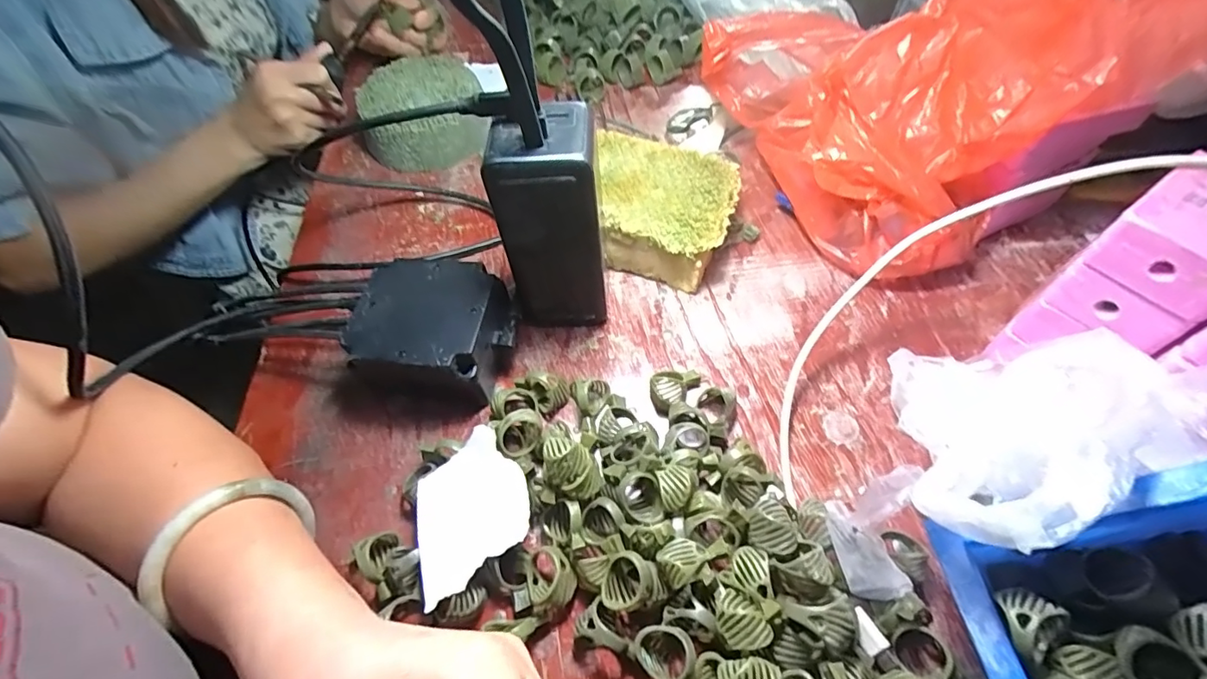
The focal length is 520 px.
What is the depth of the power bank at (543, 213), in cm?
30.5
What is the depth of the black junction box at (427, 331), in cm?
31.8
